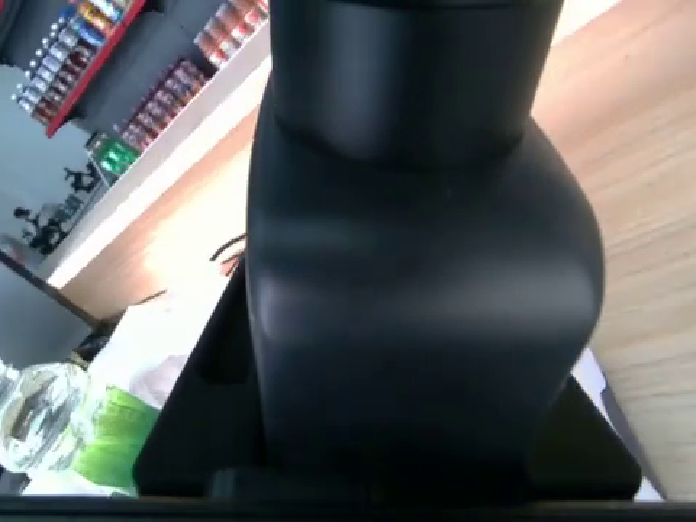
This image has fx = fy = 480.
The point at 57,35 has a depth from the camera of 173.6 cm.
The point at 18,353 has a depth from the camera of 63.1 cm.
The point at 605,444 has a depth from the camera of 7.3 cm.
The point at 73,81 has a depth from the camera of 185.5 cm.
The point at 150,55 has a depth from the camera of 189.4 cm.
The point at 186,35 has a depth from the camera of 185.3 cm.
